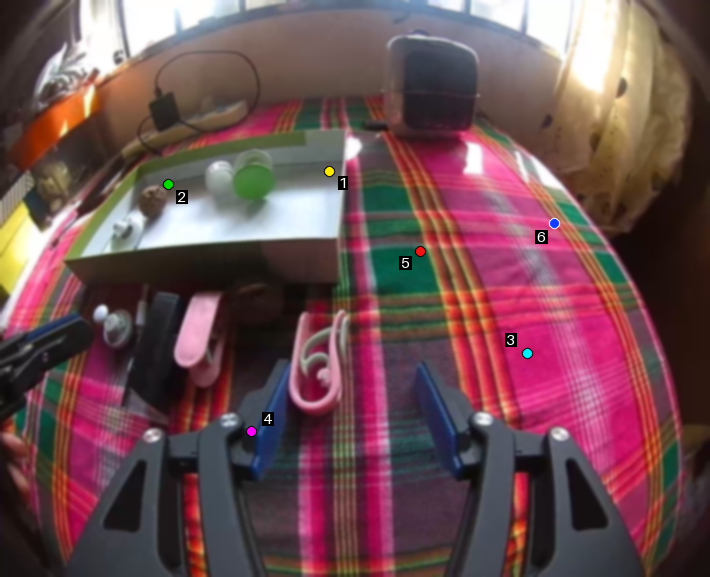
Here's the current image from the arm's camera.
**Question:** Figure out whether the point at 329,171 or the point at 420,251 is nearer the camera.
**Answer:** the point at 420,251

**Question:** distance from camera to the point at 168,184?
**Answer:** 23.4 cm

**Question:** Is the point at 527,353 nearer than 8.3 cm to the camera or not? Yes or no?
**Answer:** no

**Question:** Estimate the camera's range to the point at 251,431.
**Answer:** 7.1 cm

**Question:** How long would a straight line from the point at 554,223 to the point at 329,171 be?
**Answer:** 21.3 cm

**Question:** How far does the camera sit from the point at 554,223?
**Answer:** 19.6 cm

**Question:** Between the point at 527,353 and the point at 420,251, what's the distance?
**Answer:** 9.1 cm

